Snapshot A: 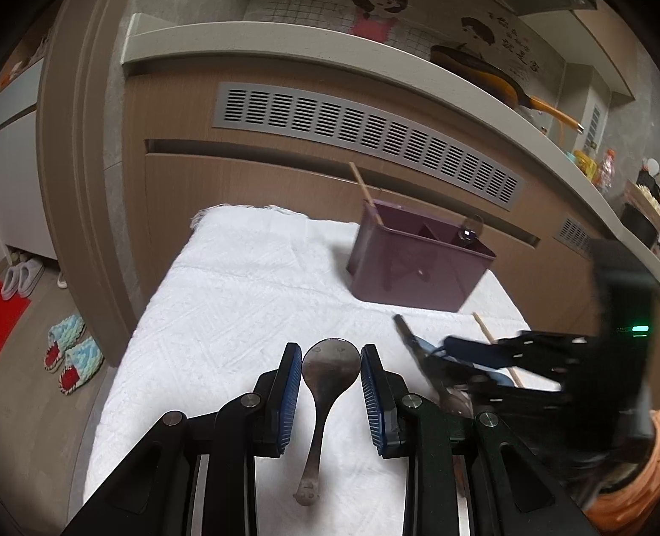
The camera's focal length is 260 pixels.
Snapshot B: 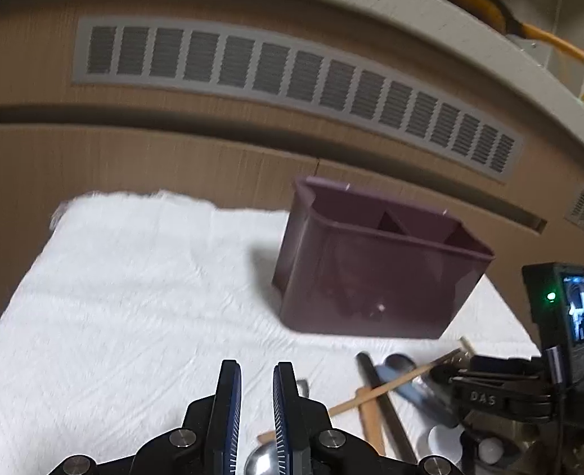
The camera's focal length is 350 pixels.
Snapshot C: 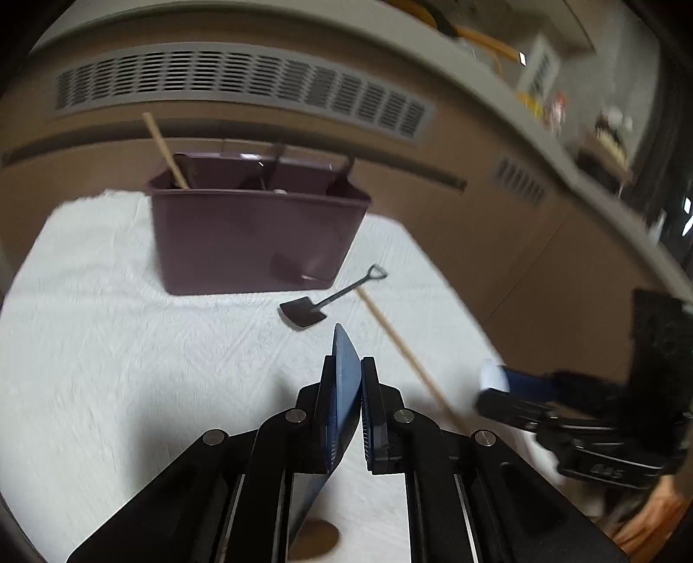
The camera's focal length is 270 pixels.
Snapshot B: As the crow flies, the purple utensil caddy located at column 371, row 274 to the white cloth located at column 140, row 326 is 18.0 cm.
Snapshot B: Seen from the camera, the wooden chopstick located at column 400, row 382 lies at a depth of 25.3 cm.
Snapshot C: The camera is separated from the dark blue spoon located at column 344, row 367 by 11.2 cm.
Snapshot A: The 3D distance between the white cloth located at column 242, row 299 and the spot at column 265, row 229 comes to 15.7 cm.
